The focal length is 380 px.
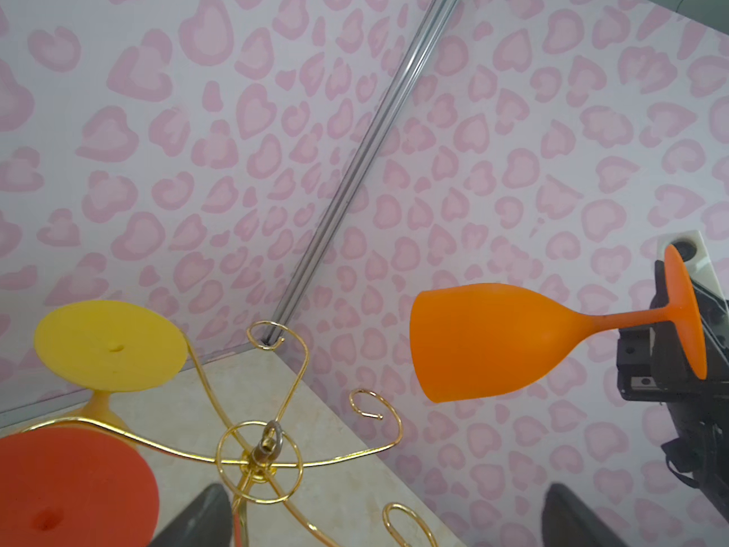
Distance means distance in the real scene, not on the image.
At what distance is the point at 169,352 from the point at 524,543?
2.651 feet

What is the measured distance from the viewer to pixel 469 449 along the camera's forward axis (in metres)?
0.778

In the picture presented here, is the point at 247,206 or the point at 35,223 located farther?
the point at 247,206

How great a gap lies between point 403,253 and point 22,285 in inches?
24.11

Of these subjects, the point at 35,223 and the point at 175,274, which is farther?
the point at 175,274

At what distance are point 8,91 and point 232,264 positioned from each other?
0.391 m

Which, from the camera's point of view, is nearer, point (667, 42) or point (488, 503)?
point (667, 42)

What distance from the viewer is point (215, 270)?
2.284 ft

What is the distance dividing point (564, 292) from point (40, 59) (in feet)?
2.562

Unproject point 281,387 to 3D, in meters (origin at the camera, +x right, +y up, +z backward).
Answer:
(-0.180, -0.233, -0.821)

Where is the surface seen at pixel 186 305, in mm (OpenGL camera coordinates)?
(-315, -55, -688)

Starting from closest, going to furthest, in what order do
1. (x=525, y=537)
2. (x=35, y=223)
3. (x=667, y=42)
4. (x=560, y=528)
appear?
(x=560, y=528) < (x=35, y=223) < (x=667, y=42) < (x=525, y=537)

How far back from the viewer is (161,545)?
7.3cm

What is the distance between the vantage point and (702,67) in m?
0.601

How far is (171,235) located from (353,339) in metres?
0.451

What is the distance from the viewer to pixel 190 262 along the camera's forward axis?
25.31 inches

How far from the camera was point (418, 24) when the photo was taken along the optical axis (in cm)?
75.8

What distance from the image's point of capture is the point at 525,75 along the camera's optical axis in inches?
28.04

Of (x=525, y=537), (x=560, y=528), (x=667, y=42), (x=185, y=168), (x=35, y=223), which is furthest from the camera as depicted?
(x=525, y=537)

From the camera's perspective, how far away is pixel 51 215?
0.444 metres

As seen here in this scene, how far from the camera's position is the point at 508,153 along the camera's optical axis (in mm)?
731

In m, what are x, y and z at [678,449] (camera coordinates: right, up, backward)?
(0.282, -0.148, -0.319)

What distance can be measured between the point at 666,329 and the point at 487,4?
70.6cm
